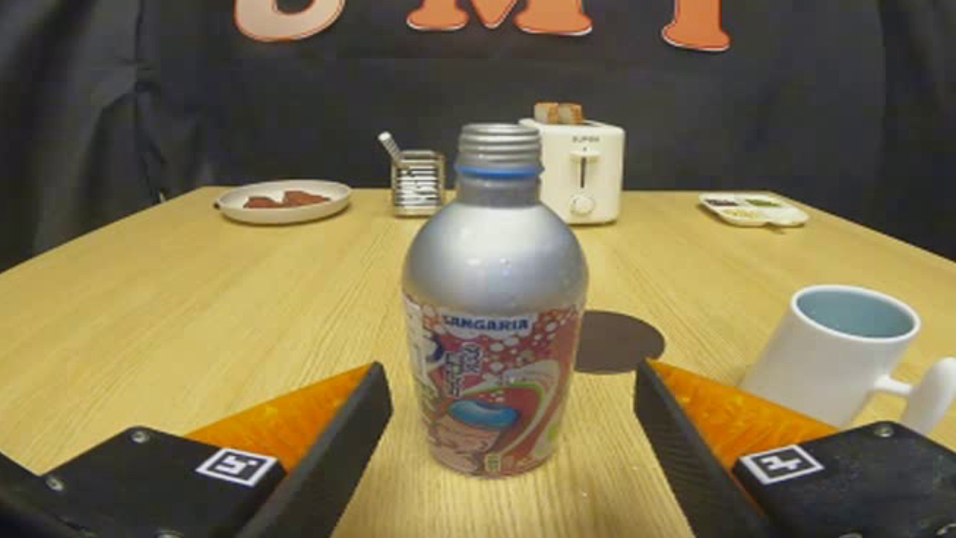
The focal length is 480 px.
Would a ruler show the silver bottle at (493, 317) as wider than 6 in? no
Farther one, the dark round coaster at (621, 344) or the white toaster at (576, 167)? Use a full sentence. Between the white toaster at (576, 167) and the dark round coaster at (621, 344), the one that lies farther from the camera is the white toaster.
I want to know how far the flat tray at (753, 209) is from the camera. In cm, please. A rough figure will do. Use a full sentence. Seen from the camera, the flat tray at (753, 209) lies at a depth of 68 cm.
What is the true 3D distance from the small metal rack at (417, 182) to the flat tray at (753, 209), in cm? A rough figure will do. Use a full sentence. The segment joining the small metal rack at (417, 182) and the flat tray at (753, 209) has a length of 51 cm.
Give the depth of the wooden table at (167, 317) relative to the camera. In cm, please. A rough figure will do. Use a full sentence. The wooden table at (167, 317) has a depth from the camera of 31 cm.
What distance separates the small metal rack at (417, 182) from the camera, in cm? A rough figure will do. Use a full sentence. The small metal rack at (417, 182) has a depth from the camera of 65 cm.
